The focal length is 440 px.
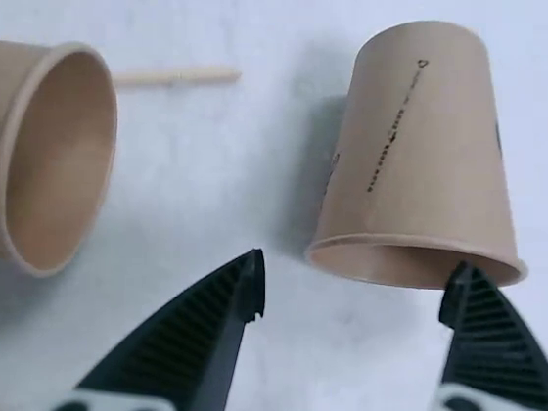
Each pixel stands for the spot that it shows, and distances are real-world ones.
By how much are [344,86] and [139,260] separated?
0.124m

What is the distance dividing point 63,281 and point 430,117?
150mm

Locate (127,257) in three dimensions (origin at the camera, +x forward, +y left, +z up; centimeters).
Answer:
(18.3, 6.0, -2.1)

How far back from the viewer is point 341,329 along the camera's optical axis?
0.192 m

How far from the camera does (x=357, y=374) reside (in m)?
0.189

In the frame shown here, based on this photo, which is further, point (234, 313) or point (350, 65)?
point (350, 65)

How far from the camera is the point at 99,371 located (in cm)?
8.7

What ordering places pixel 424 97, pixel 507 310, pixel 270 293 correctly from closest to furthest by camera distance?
pixel 507 310 → pixel 424 97 → pixel 270 293

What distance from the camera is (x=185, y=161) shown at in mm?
195

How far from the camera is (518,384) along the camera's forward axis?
0.264 ft

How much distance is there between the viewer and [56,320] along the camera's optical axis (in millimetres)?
175

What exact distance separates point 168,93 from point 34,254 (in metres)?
0.088

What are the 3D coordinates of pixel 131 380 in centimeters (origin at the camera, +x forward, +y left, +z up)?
(8.5, 2.7, -3.3)

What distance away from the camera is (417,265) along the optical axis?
0.173m

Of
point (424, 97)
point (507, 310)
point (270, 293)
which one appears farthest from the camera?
point (270, 293)

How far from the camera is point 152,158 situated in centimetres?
19.3

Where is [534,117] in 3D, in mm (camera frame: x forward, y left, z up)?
(226, -136, 46)

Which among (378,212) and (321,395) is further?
(321,395)

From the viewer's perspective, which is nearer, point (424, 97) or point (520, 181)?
point (424, 97)

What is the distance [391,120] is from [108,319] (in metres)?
0.132

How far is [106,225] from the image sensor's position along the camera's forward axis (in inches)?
7.26

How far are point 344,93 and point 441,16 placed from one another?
71 millimetres

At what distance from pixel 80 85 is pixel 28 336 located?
0.317ft
